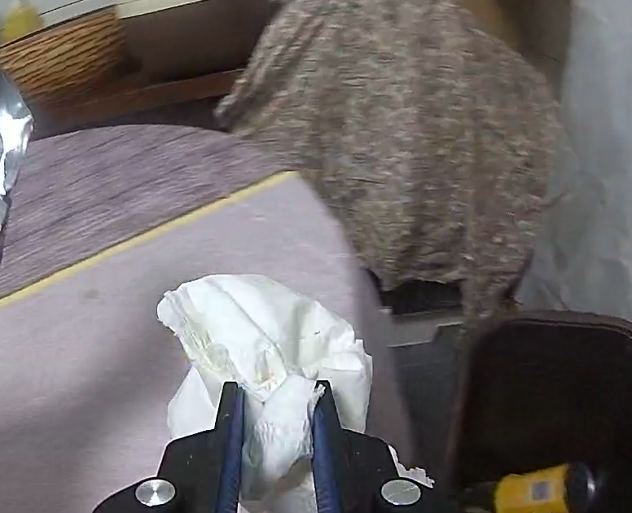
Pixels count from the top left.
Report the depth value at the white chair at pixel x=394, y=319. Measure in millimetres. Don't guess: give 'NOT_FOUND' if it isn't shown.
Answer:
NOT_FOUND
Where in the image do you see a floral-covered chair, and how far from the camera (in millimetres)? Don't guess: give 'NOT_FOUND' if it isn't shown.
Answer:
x=397, y=128, 805mm
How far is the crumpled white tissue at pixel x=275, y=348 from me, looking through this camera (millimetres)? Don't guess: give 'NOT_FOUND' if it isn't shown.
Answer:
Roughly 126mm.
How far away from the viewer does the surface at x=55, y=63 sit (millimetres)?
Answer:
Roughly 776mm.
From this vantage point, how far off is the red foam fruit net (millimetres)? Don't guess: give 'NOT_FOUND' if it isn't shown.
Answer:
NOT_FOUND
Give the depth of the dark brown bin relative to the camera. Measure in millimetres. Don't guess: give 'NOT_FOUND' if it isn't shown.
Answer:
Roughly 514mm.
